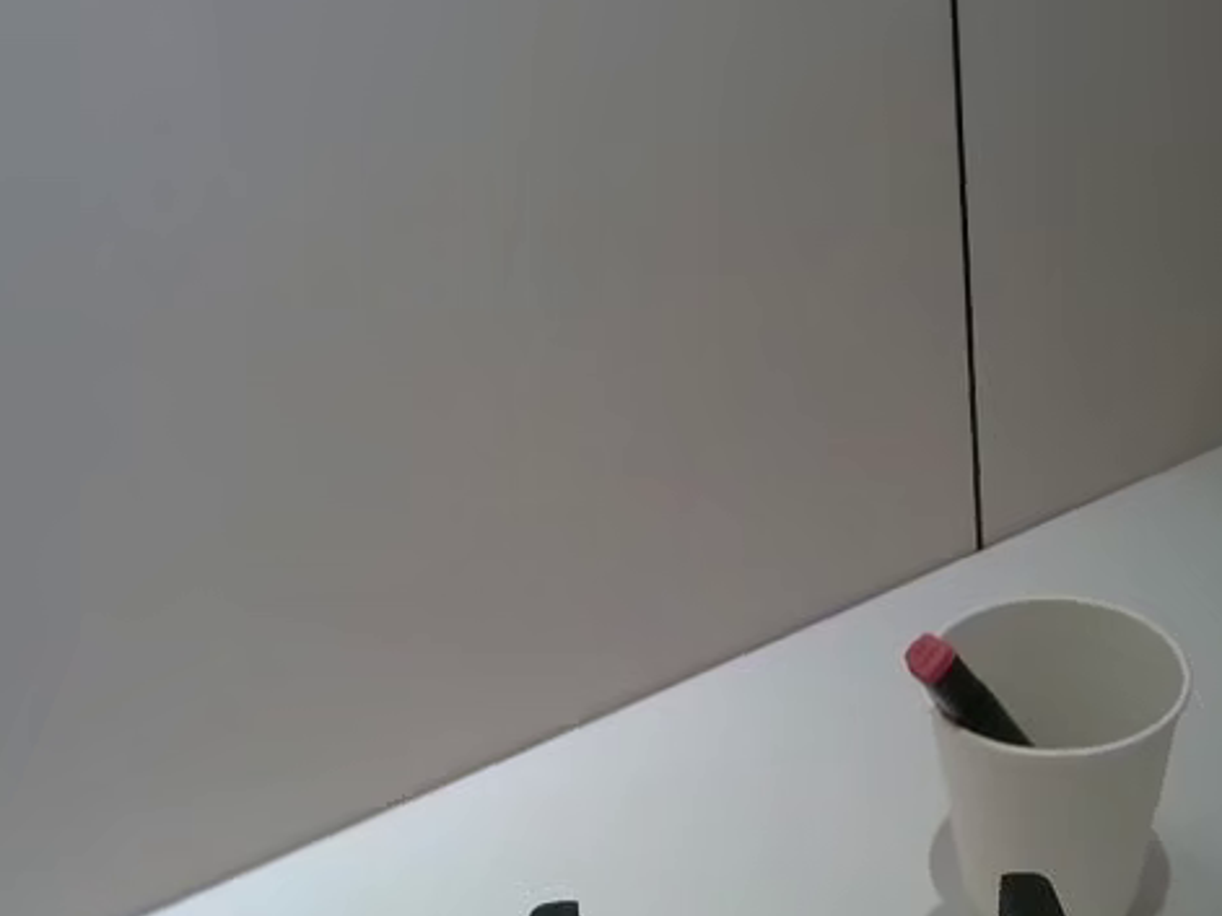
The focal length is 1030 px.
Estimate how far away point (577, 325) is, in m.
0.454
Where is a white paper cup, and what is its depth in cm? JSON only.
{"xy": [1088, 675], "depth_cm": 37.8}
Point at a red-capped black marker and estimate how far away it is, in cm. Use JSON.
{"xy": [961, 691], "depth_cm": 31.5}
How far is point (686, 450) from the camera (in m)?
0.507
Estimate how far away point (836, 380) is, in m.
0.531
